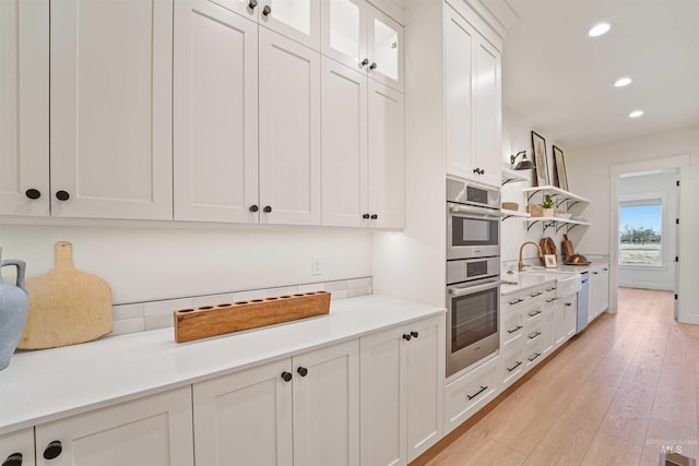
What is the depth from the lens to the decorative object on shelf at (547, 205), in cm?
409.0
